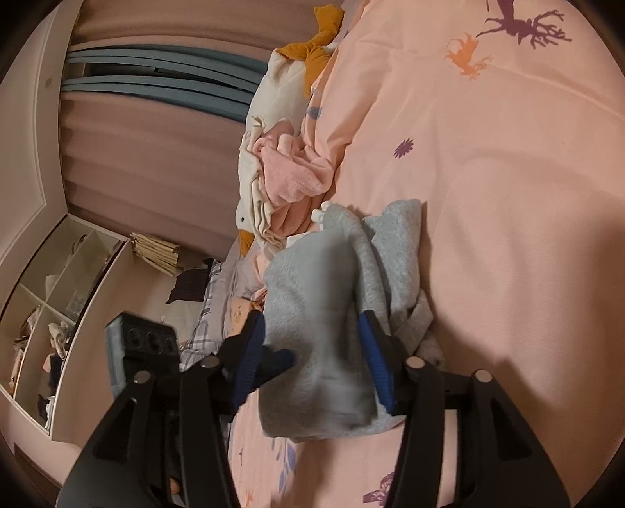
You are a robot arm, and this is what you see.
Is the gap between the camera and the point at column 240, row 383 smaller than 1.7 inches? Format: JSON
Answer: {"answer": false}
Any idea how far the point at column 358, row 388 is from the point at column 206, row 338, in inches? A rough figure will do. Format: JSON
Answer: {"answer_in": 46}
Let me know the depth of the point at column 340, row 117. In inches, please. A rough figure will do. Format: JSON
Answer: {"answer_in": 14}
